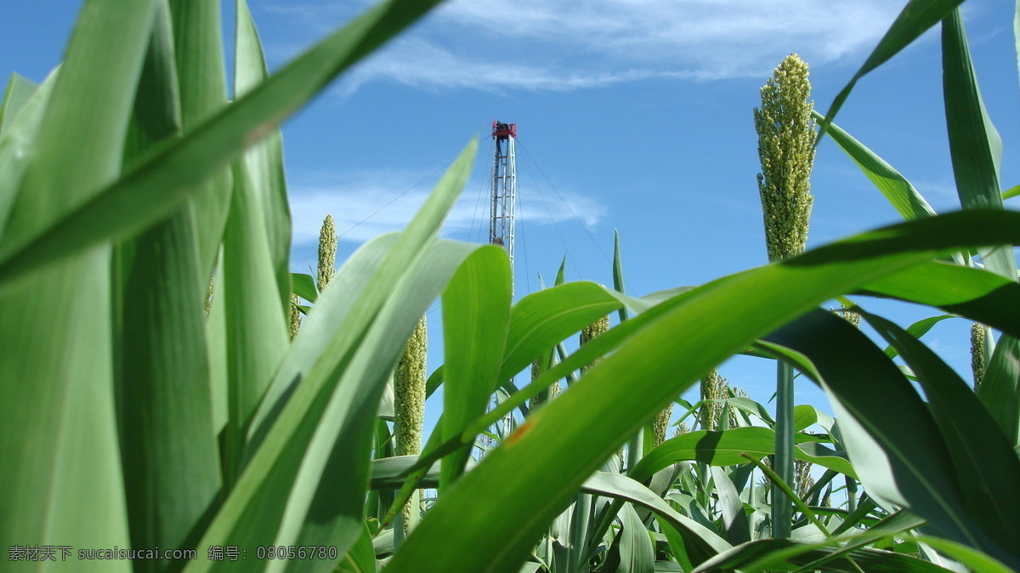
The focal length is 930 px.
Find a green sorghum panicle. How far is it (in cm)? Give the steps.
Position in the image: (409, 399)
Edge pixels: (405, 532), (423, 316)
Size in pixels = sqrt((423 - 405)^2 + (532 - 316)^2) = 217 px
Real size: about 31.8 cm
Distance = focal length * real size / size in pixels = 930 * 31.8 / 217 = 136.3 cm
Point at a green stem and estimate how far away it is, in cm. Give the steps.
Position in the image: (782, 450)
Edge pixels: (780, 537), (784, 362)
Size in pixels = sqrt((784 - 780)^2 + (537 - 362)^2) = 175 px
Real size: about 19.4 cm
Distance = focal length * real size / size in pixels = 930 * 19.4 / 175 = 103.1 cm
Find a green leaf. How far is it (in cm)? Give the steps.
Position in the image: (249, 317)
Edge pixels: (228, 489), (249, 164)
Size in pixels = sqrt((249 - 228)^2 + (489 - 164)^2) = 326 px
Real size: about 26.4 cm
Distance = focal length * real size / size in pixels = 930 * 26.4 / 326 = 75.3 cm
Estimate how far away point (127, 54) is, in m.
0.573
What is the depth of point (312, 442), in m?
0.675
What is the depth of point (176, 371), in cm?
67.7
